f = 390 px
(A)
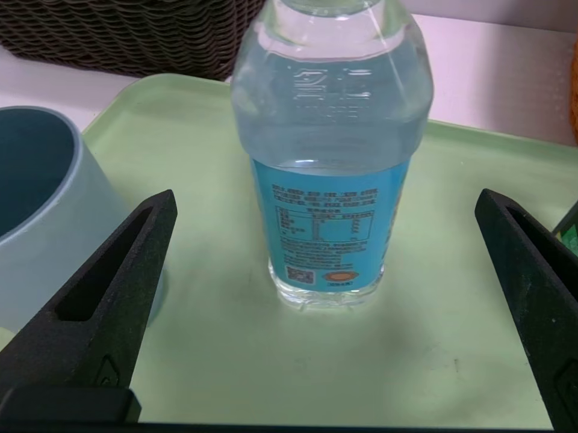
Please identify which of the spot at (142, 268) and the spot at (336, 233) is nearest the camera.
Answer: The spot at (142, 268).
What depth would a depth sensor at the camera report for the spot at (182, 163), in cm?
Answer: The depth is 27.4 cm.
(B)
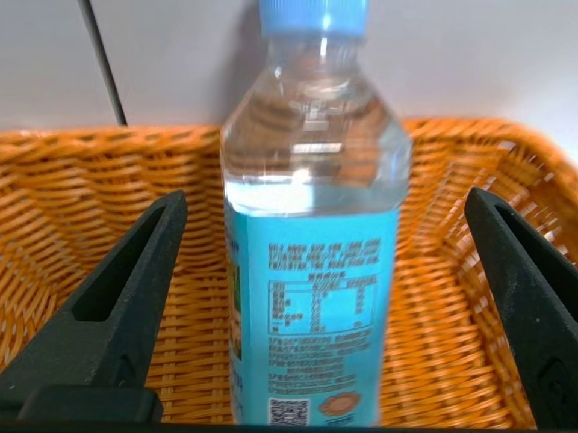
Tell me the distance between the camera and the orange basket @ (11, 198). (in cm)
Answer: Its depth is about 16.5 cm.
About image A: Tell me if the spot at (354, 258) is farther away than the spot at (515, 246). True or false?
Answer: True
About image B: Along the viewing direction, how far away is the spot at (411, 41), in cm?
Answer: Around 16.1 cm.
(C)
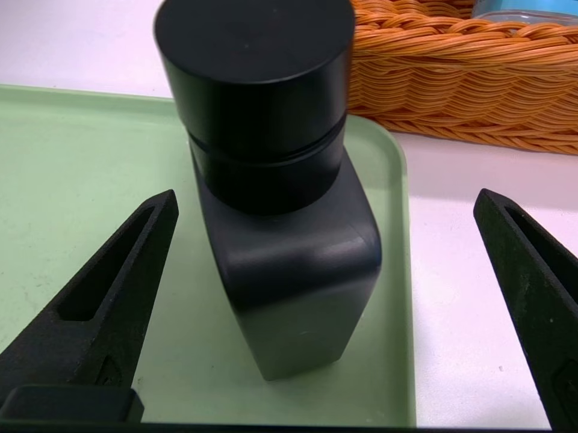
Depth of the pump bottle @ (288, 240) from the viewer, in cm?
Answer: It's 8.2 cm away.
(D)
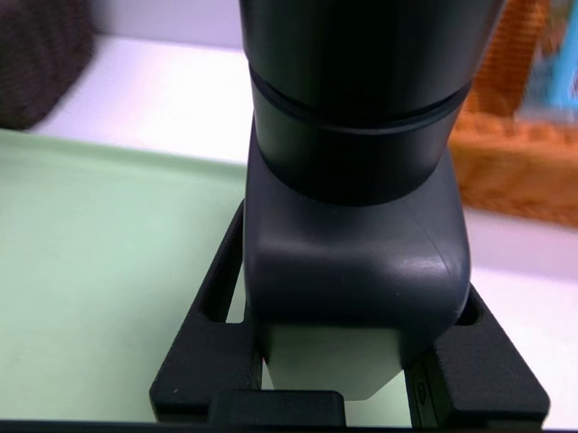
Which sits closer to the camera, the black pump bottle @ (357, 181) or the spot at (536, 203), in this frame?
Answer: The black pump bottle @ (357, 181), by the look of it.
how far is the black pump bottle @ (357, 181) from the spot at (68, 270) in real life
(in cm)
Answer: 22.1 cm
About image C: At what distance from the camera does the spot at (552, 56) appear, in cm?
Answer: Around 14.3 cm.
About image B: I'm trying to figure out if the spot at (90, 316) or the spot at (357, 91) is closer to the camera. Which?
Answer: The nearer one is the spot at (90, 316).
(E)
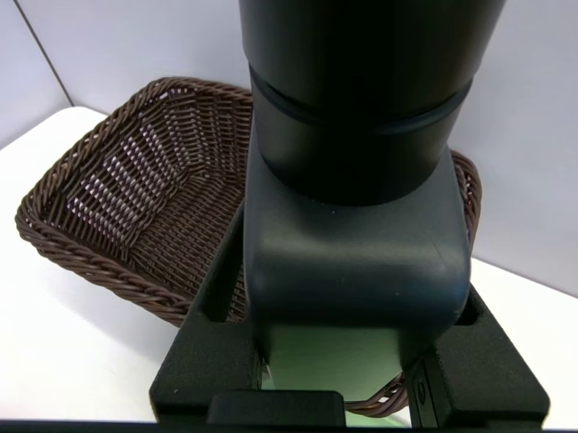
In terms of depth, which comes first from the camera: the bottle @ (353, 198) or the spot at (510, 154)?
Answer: Should be the bottle @ (353, 198).
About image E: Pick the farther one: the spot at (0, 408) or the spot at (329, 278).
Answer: That would be the spot at (0, 408).
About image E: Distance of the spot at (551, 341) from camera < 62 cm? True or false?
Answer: True
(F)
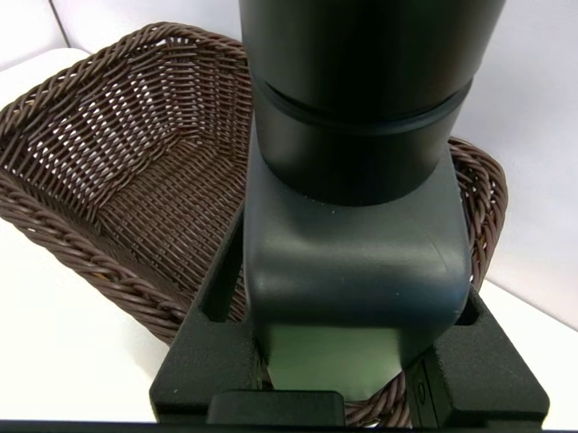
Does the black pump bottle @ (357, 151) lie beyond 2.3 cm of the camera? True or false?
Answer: True
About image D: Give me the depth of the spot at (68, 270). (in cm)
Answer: The depth is 22.6 cm.
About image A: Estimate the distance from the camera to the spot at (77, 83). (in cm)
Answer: 34.3 cm or so.
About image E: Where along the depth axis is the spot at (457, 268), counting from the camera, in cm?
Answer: Approximately 6.1 cm.
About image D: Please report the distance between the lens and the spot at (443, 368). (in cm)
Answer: Around 7.1 cm.
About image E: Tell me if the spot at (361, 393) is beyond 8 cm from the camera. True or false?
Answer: True
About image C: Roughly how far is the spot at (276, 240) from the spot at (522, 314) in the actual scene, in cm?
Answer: approx 6.1 cm
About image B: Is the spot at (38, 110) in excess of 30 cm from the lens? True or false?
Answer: False
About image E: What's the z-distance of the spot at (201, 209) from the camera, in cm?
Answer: It's 38.2 cm away.
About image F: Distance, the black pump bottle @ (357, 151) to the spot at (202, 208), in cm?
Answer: Straight line: 28.2 cm.
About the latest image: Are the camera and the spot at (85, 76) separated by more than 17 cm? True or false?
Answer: True
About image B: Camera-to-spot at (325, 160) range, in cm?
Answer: Close to 11.6 cm.
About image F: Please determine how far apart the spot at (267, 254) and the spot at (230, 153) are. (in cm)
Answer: Approximately 31.2 cm.
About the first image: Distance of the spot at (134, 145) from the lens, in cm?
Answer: The camera is 28.9 cm from the spot at (134, 145).
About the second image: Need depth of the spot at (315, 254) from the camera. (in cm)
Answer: It's 11.8 cm away.
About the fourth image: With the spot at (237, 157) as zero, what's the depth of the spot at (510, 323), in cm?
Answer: Close to -8.0 cm.
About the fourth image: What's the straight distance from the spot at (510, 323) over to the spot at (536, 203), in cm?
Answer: That's roughly 7.5 cm.
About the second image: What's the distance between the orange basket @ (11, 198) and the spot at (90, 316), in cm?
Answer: roughly 11.7 cm
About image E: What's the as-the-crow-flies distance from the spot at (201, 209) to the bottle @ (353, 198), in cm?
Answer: It comes to 33.3 cm.
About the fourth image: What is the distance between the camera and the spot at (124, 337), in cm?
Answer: Depth: 20.2 cm.
